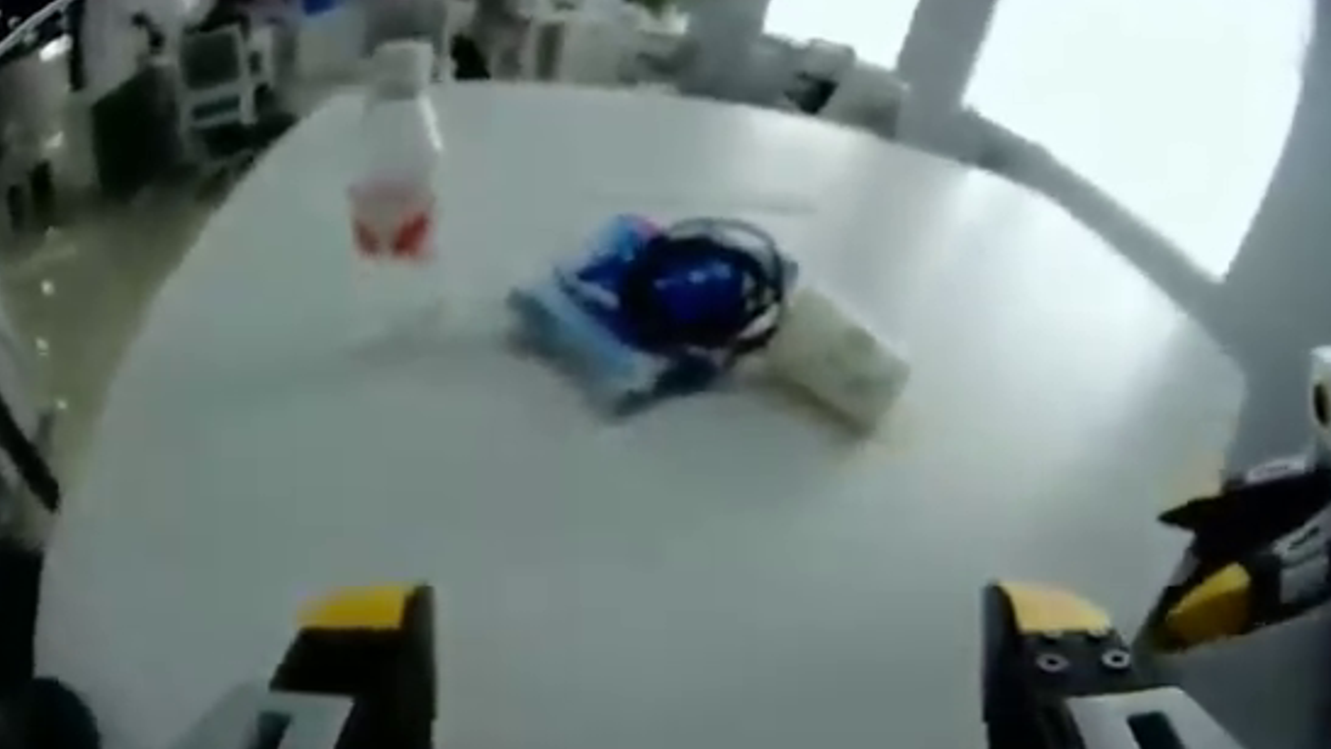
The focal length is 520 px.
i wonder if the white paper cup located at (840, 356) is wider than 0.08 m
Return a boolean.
false
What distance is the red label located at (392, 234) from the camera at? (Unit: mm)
227 mm
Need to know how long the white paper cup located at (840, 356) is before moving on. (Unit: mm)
82 mm
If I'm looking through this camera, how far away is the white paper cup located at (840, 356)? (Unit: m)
0.297 m
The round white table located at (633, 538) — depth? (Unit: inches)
8.9 in
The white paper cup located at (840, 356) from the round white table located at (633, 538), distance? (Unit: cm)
15.8 cm
